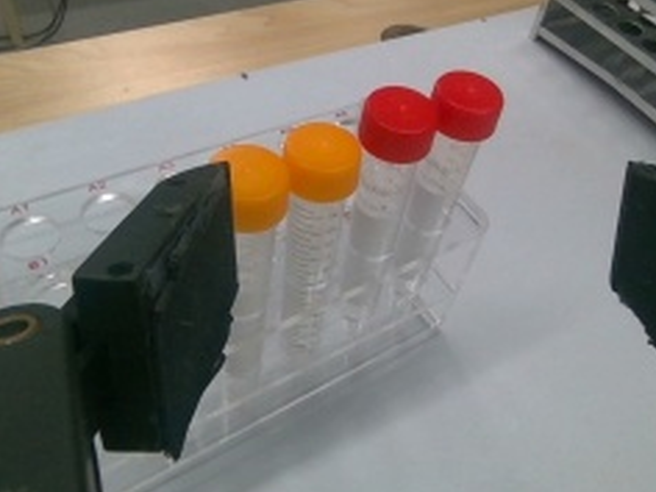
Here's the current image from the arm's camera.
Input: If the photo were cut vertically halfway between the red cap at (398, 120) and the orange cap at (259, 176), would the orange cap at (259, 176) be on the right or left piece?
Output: left
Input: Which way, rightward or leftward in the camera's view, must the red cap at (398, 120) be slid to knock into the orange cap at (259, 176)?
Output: leftward
